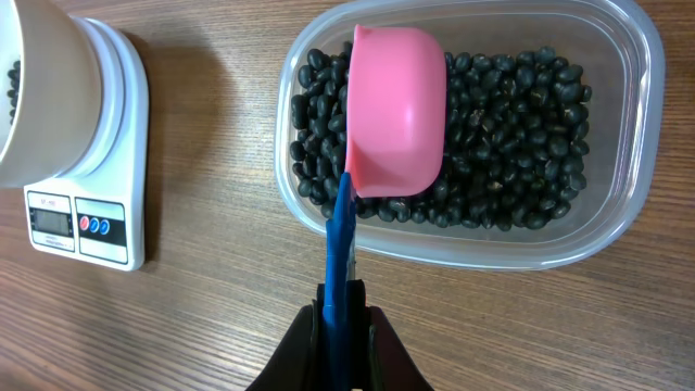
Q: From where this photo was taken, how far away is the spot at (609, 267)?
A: roughly 0.192 m
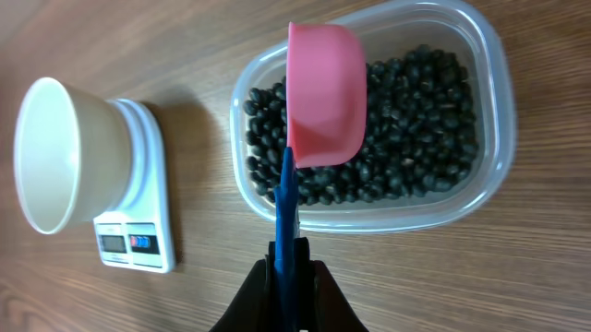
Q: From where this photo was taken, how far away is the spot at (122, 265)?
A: roughly 0.398 m
